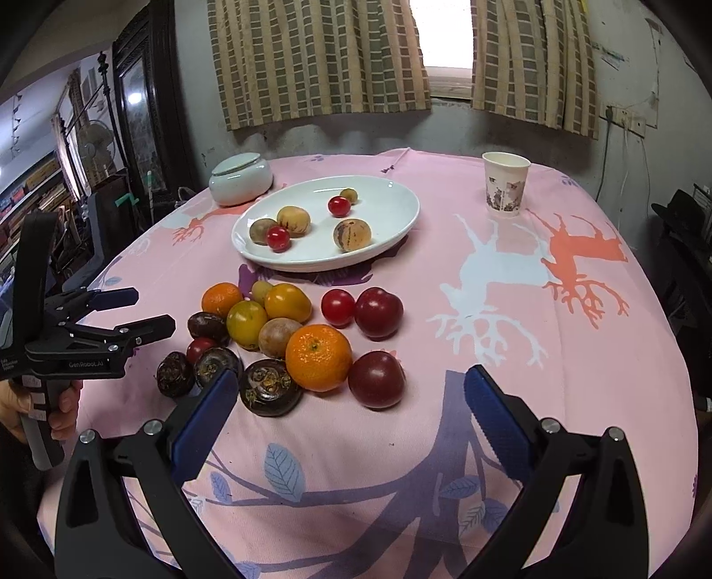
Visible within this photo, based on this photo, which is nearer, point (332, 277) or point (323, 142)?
point (332, 277)

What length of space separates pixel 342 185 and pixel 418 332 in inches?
12.19

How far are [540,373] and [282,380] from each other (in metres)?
0.198

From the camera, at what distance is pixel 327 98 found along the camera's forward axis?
2.694 feet

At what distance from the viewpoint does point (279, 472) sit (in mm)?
150

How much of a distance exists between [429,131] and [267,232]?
0.867 m

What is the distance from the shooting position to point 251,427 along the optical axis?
177mm

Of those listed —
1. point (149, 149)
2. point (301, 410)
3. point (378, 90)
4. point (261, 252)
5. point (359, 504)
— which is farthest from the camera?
point (149, 149)

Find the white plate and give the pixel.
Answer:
(400, 222)

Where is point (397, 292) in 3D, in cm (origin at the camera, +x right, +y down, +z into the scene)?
(4.3, 0.2, 26.6)

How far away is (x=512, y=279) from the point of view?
0.251m

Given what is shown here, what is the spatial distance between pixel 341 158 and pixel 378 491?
2.160 ft

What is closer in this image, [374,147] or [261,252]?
[261,252]

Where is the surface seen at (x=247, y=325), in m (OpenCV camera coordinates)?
(-0.089, 0.029, 0.218)

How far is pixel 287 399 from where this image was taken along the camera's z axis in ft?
0.584

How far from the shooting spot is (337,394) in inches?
7.63

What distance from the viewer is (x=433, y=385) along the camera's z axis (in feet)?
0.616

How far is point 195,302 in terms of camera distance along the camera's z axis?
29.2 centimetres
